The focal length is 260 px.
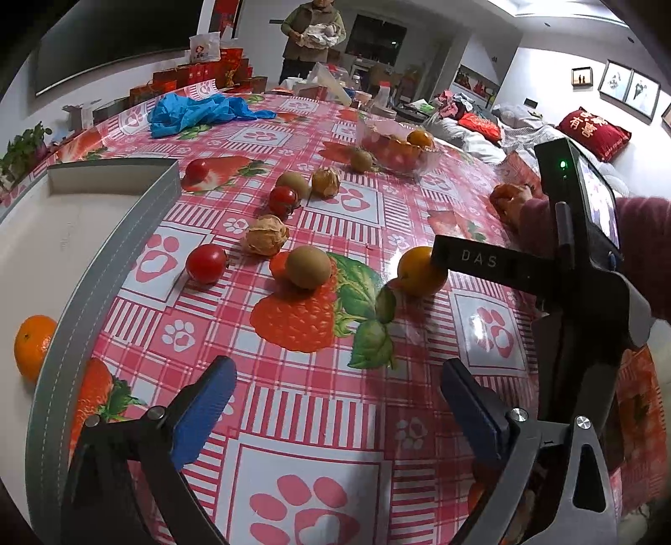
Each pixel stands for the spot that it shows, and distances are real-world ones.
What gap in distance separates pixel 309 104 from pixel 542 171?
53.8 cm

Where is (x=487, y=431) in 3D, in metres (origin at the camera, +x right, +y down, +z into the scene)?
(0.048, 0.046, 0.062)

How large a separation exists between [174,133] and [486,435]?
1.443ft

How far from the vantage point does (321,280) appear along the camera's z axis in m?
0.148

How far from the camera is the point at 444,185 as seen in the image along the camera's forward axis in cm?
33.3

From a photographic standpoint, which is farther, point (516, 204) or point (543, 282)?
point (516, 204)

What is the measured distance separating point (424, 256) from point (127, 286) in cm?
19.3

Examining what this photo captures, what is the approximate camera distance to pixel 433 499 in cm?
9.1

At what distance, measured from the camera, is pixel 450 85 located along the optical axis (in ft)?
10.005

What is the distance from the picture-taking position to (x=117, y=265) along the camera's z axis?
4.47 inches

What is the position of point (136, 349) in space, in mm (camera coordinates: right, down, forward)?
(-107, 34, 104)

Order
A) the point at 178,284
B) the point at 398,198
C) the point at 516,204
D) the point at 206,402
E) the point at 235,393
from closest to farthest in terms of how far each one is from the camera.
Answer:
the point at 206,402 → the point at 235,393 → the point at 178,284 → the point at 398,198 → the point at 516,204

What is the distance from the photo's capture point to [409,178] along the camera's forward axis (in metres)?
0.315

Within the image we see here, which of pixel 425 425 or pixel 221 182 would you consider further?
pixel 221 182

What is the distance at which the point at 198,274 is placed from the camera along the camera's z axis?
129 millimetres

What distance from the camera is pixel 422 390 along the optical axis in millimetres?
132

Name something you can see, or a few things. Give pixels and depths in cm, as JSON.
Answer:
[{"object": "brown kiwi", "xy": [308, 267], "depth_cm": 14.4}, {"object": "pink checked strawberry-print tablecloth", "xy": [294, 403], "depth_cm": 11.3}]

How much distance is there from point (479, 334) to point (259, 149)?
0.304m
